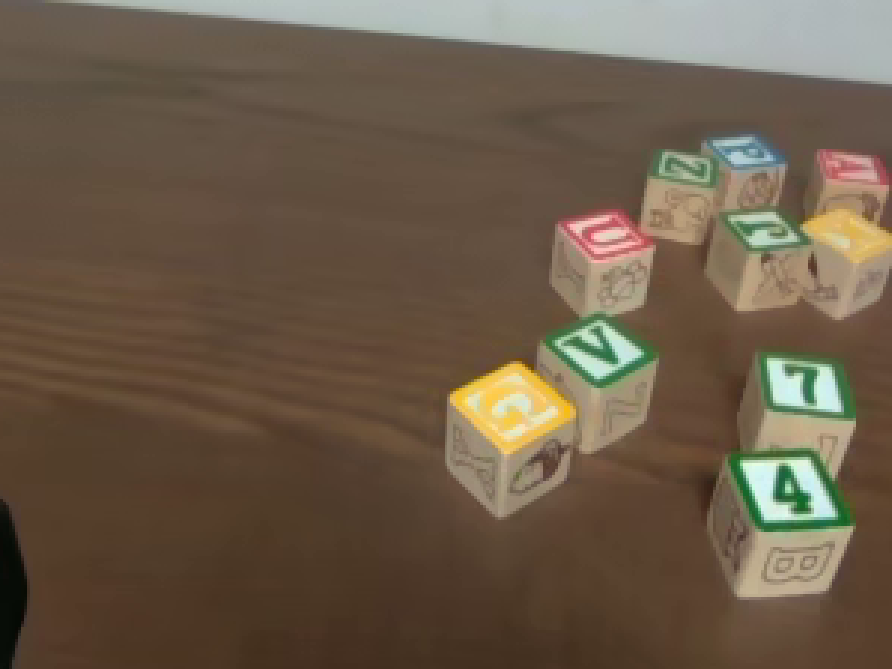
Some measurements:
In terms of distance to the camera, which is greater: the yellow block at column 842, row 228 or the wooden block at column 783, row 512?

yellow block

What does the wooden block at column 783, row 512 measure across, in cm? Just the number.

4.2

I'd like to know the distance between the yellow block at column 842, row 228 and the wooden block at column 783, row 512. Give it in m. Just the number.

0.162

